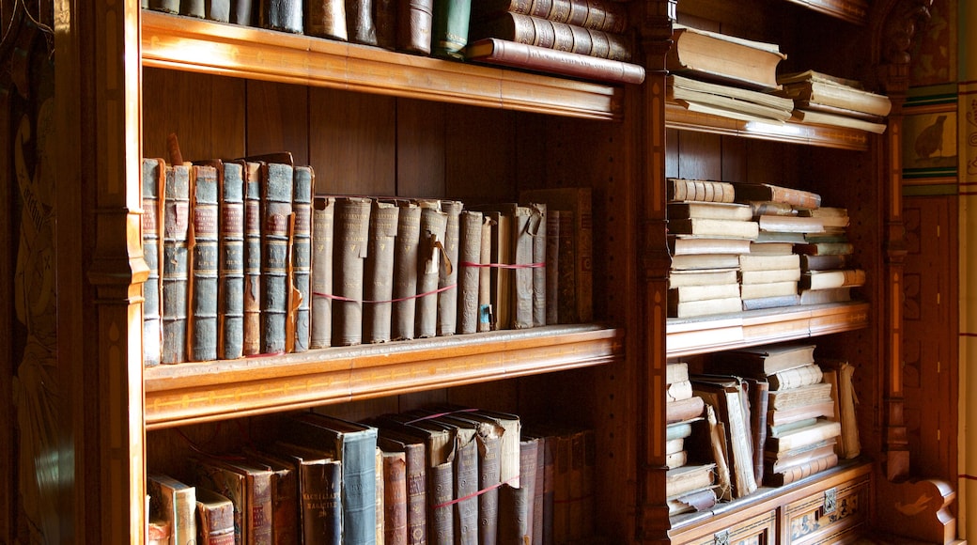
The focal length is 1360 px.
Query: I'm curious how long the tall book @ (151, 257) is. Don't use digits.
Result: Thirty-five centimetres
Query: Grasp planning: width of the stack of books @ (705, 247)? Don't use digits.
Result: Twenty centimetres
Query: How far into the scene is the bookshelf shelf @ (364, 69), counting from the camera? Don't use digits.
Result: Two hundred fifty-three centimetres
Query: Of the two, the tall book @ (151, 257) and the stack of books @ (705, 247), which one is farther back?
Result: The stack of books
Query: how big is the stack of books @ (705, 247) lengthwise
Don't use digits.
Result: Thirty-three centimetres
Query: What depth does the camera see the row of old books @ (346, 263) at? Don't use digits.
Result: Two hundred fifty-nine centimetres
